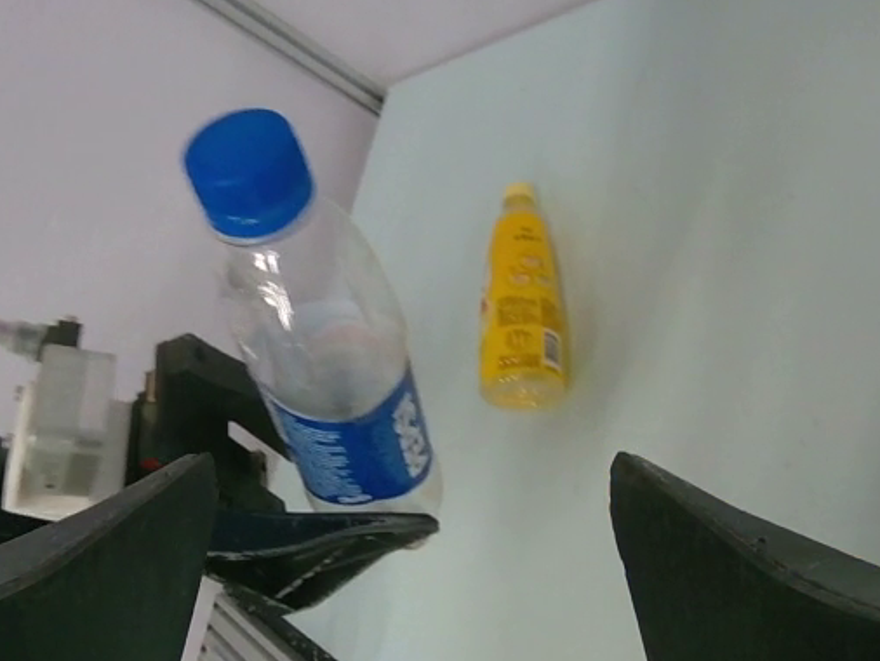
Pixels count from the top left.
<question>Tearing strips off a print of this image starting at its bottom, which of the blue cap at (244, 162) or the yellow bottle at (522, 353) is torn away first?</question>
<answer>the yellow bottle</answer>
<question>If you index the photo as a matrix with rows counted from the top, does the yellow bottle at (522, 353) sit in an earlier row than the blue cap at (244, 162)?</question>
<answer>no</answer>
<question>If this image were shown on a transparent display and viewed from its front, is the blue cap at (244, 162) to the right or left of the yellow bottle at (522, 353)?</question>
<answer>left</answer>
